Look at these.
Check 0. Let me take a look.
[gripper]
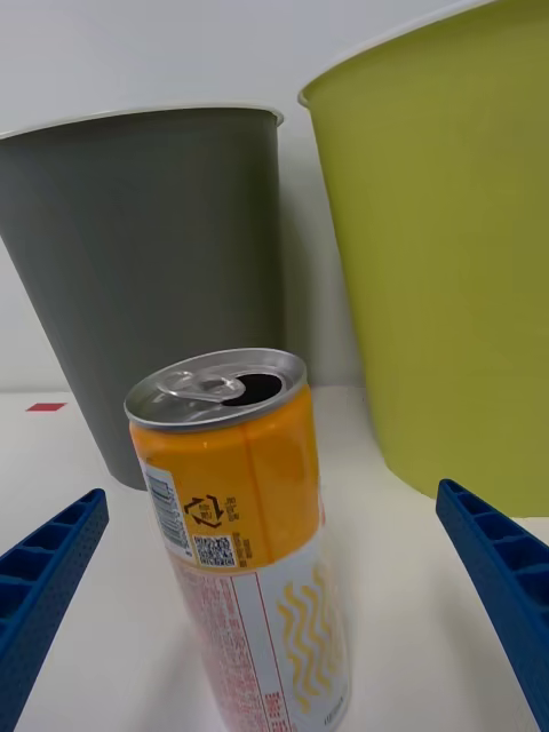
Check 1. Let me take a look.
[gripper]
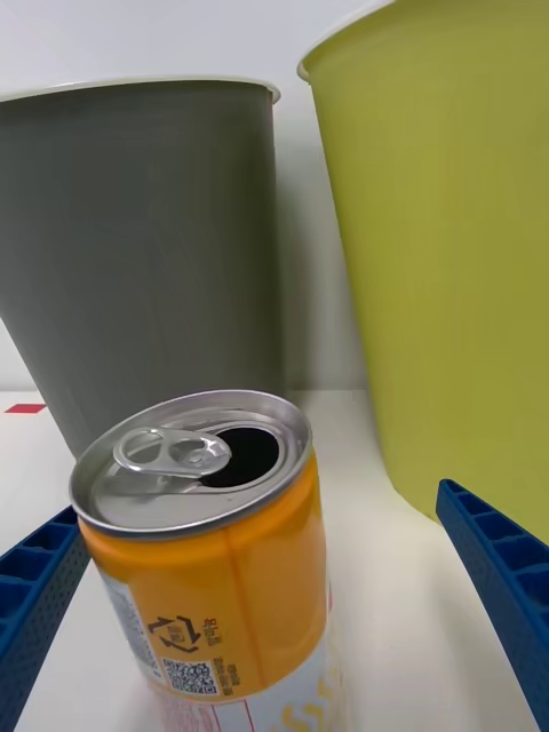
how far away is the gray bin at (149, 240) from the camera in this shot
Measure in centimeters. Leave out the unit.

20.3

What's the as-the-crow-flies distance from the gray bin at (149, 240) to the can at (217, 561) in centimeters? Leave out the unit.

16.1

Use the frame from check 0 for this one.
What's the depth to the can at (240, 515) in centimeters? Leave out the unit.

11.5

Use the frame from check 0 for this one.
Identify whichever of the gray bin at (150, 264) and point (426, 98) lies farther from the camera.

gray bin at (150, 264)

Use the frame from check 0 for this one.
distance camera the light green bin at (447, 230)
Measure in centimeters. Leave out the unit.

18.7

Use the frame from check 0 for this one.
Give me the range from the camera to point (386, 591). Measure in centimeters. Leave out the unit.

21.0

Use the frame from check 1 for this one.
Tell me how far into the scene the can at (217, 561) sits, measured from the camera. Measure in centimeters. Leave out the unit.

7.8

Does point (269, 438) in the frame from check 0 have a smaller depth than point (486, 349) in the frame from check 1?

Yes

